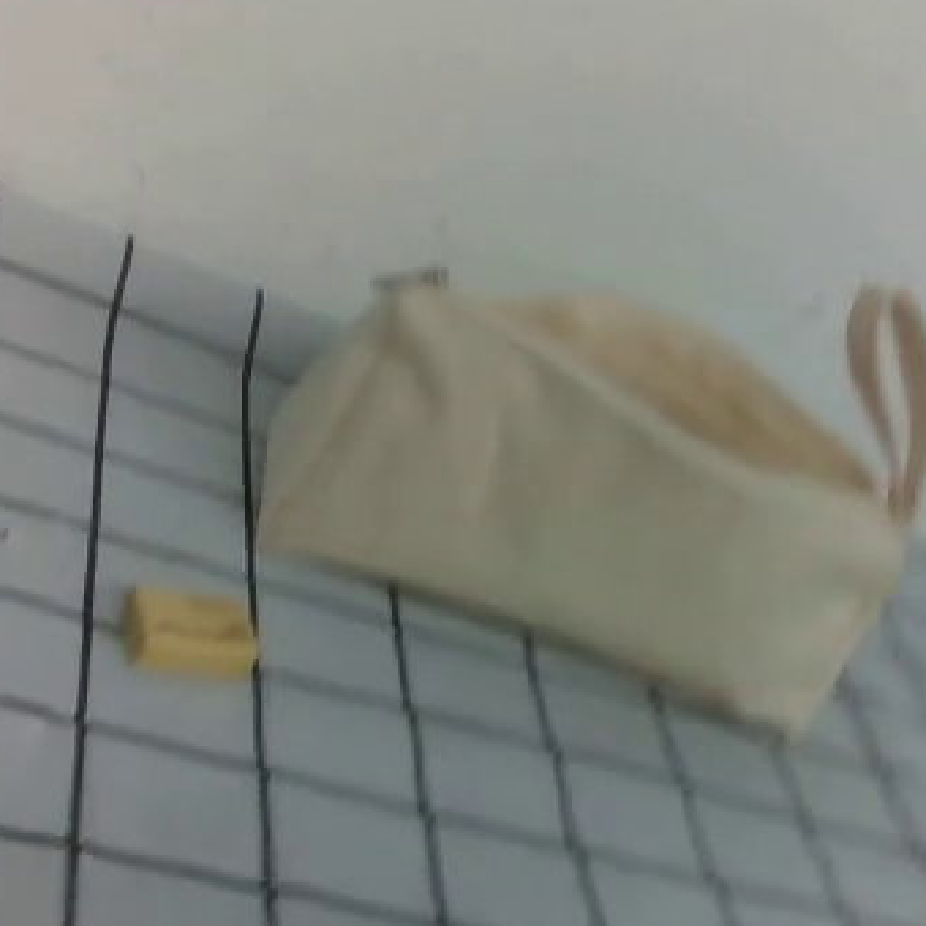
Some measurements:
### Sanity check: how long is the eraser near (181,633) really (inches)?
approximately 1.3 in

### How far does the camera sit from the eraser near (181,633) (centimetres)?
approximately 43.3 cm

